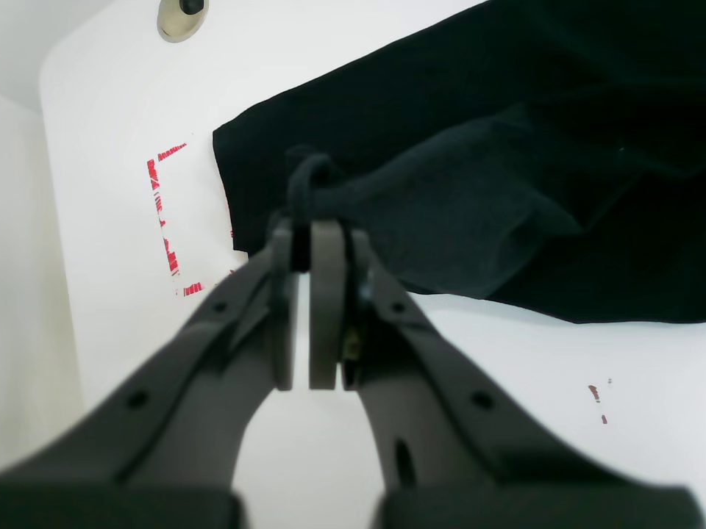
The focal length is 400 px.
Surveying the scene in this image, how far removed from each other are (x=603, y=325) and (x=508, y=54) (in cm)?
20.1

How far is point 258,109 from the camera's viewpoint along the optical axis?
359 mm

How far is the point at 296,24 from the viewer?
366 mm

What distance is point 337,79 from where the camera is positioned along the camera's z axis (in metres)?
0.342

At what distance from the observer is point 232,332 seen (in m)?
0.078

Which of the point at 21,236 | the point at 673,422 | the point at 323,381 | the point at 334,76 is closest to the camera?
the point at 323,381

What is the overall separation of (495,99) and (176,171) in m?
0.294

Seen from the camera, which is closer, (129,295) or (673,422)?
(673,422)

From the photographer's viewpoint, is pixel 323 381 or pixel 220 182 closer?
pixel 323 381

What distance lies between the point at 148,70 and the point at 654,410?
52.6cm

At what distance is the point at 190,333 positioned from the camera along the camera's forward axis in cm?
7.4

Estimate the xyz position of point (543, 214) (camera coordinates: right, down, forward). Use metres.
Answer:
(0.118, -0.031, 0.261)

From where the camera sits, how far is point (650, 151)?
264 mm

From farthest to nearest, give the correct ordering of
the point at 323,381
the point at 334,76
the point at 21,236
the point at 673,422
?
the point at 21,236 > the point at 334,76 > the point at 673,422 > the point at 323,381

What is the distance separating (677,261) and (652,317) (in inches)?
1.41

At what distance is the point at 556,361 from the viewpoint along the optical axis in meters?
0.274

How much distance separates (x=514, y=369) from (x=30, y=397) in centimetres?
61.2

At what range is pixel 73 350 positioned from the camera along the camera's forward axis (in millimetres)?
577

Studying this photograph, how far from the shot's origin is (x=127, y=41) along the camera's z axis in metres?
0.430

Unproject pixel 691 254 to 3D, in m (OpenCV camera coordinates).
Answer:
(0.197, -0.006, 0.251)

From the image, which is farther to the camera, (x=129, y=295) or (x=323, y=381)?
(x=129, y=295)

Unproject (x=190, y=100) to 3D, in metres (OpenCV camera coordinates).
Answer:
(-0.166, -0.167, 0.393)

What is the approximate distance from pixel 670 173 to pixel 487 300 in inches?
5.06
